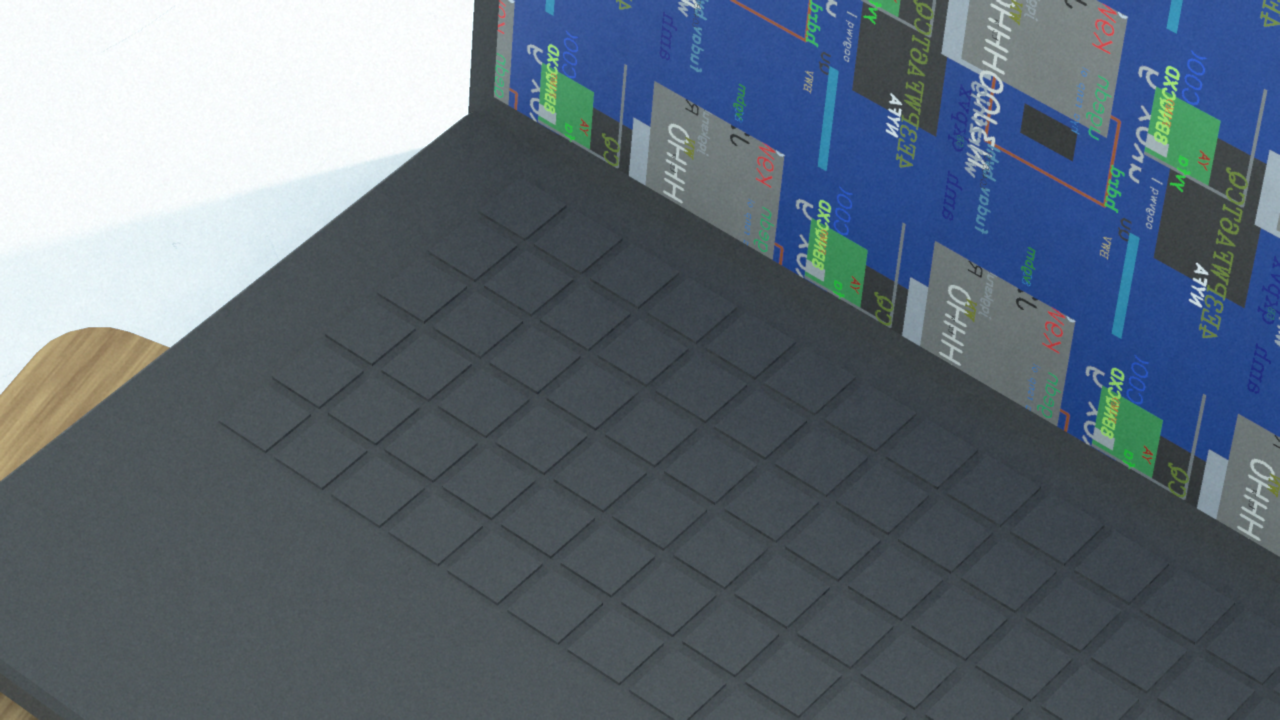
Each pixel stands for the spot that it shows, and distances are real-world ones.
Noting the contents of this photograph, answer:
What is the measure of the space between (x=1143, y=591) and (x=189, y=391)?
240mm

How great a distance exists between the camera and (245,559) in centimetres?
105.1

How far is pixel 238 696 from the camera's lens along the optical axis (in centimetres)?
102.2

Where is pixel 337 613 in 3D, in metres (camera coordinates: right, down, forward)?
(-0.071, 0.060, 1.039)

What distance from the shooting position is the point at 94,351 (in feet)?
3.662

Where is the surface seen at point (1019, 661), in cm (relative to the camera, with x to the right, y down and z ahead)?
(8.8, 7.0, 102.4)

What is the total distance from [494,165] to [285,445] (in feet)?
0.358

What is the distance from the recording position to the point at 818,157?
1.076 metres

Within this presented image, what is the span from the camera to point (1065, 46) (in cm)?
100.2

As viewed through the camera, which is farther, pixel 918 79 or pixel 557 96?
pixel 557 96

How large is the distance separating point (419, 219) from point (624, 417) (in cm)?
8.8

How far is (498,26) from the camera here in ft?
3.719

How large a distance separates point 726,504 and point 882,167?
0.089 metres

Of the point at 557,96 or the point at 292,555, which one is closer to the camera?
the point at 292,555

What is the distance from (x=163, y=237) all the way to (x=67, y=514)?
109 millimetres

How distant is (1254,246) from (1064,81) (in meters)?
0.058

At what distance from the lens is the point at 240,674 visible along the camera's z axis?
102.7 cm

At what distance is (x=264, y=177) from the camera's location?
1.161 metres

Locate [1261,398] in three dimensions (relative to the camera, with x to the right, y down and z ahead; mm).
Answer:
(143, 9, 1014)

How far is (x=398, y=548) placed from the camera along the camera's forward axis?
105.3 cm

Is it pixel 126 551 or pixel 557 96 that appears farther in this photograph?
pixel 557 96
